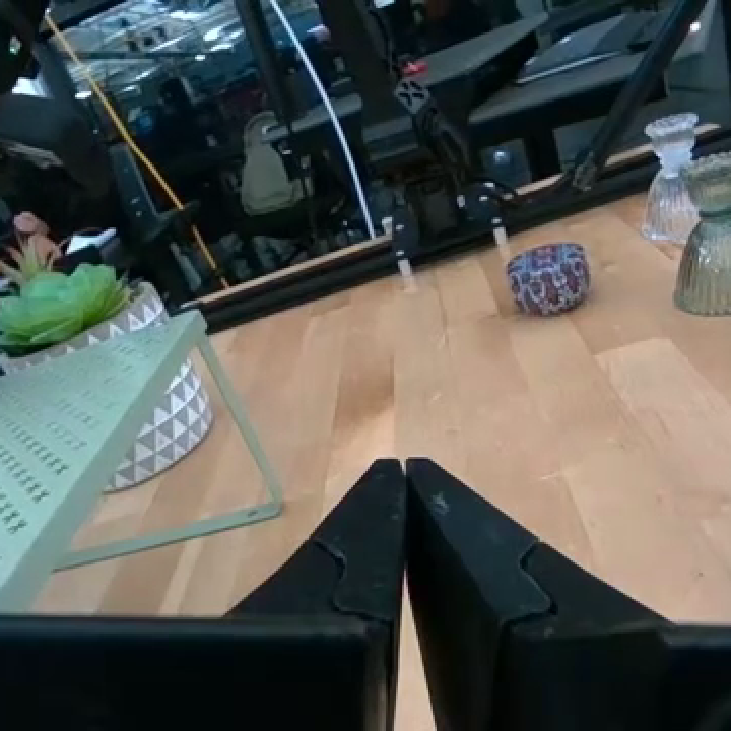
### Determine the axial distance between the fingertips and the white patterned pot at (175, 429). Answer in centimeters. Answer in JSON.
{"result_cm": 38.5}

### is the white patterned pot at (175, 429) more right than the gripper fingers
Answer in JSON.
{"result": false}

